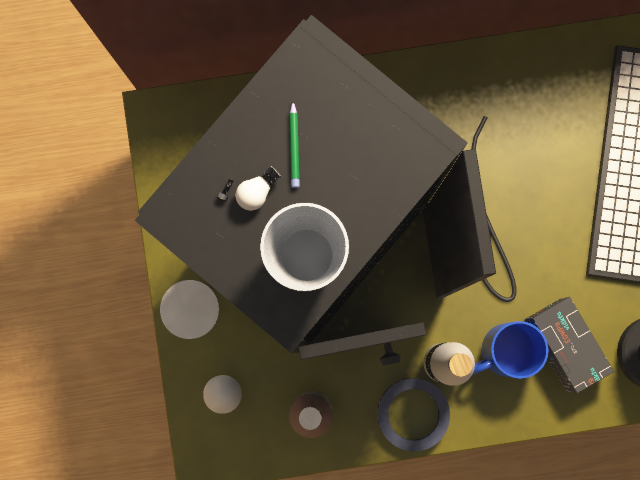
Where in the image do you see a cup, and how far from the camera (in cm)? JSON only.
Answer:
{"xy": [304, 246], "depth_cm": 117.7}

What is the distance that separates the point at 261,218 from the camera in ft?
3.88

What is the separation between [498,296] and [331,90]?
0.61 m

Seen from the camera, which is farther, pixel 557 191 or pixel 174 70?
pixel 174 70

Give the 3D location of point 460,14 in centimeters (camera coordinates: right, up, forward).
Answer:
(22.9, 36.7, 182.5)

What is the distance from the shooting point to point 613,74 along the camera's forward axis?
1718 mm

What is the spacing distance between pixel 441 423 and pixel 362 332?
0.18 metres

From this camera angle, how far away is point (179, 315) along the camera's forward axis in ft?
5.57

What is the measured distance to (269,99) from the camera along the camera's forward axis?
1.20m

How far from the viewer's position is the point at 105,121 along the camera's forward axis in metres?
2.42

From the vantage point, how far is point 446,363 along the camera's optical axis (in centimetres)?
149.8

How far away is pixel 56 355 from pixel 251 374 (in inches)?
32.17

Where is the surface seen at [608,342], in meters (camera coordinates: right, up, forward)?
(0.435, -0.155, 1.691)

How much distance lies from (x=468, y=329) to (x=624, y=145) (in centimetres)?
36.7

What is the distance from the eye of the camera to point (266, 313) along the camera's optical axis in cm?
117.4

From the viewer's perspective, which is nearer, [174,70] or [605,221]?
[605,221]

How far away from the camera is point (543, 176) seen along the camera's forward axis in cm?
171.7

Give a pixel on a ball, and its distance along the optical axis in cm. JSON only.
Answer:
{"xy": [222, 394], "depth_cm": 163.3}

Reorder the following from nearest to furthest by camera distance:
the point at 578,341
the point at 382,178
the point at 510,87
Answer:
the point at 382,178
the point at 578,341
the point at 510,87
